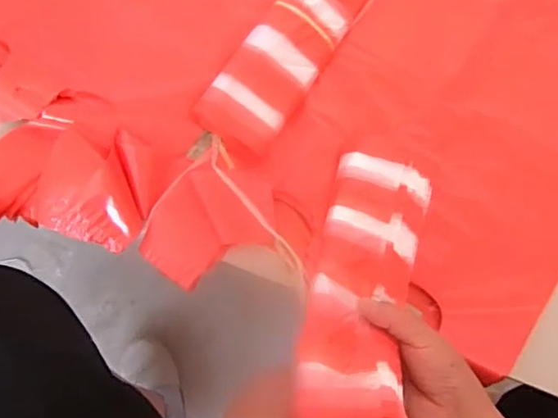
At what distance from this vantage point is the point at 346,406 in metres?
0.366

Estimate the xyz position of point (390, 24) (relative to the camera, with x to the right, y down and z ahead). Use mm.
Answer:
(129, -213, 624)

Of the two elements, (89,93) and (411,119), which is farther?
(411,119)

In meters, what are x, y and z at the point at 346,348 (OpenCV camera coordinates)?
(0.049, 0.103, 0.411)

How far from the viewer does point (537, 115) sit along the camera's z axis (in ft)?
1.964

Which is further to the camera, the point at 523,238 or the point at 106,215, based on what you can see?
the point at 523,238

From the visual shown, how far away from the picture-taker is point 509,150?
0.593m

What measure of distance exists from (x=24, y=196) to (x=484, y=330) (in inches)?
18.31

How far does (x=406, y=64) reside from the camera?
2.028ft

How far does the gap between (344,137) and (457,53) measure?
17.2 cm

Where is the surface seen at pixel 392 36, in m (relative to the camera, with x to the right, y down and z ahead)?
(0.130, -0.199, 0.621)

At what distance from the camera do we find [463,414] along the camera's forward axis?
0.425 m

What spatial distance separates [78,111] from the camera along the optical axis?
54.0 cm

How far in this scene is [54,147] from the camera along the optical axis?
1.701ft

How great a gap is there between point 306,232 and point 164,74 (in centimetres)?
23.1

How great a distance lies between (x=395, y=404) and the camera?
37.2cm

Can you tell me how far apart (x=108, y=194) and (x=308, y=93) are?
234mm

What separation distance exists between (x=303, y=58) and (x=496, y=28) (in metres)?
0.237

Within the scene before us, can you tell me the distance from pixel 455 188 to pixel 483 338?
6.16 inches

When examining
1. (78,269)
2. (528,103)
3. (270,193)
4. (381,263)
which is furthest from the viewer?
(78,269)

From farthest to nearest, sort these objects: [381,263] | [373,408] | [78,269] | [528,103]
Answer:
[78,269], [528,103], [381,263], [373,408]

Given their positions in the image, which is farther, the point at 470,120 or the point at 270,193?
the point at 470,120

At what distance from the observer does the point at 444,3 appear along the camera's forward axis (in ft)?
2.102
